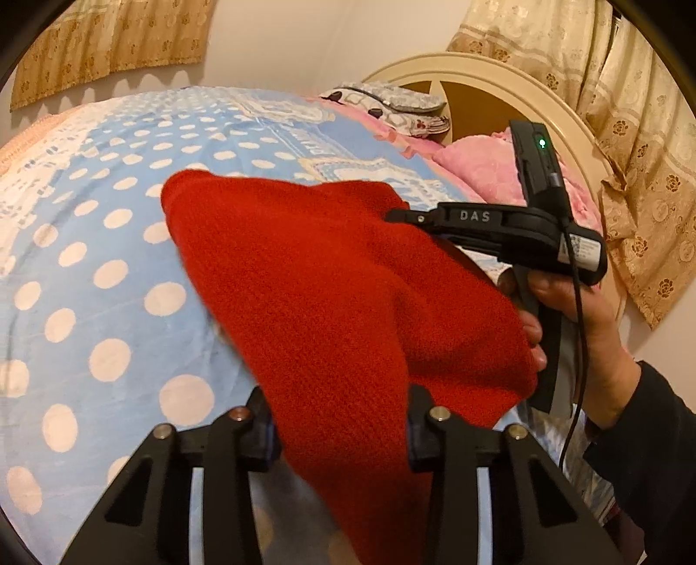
Does pixel (305, 293) or pixel (354, 494) sit farther from the camera?
pixel (305, 293)
What distance separates pixel (384, 327) from the camera in cm?
10.8
Camera-to-pixel (405, 245) range in cm?
16.7
Tell me if pixel (257, 390) is nearer to the camera than 20 cm. Reply YES or NO.
YES.
More than 20 cm between the camera and pixel (366, 367)? Reply YES or NO.
NO.
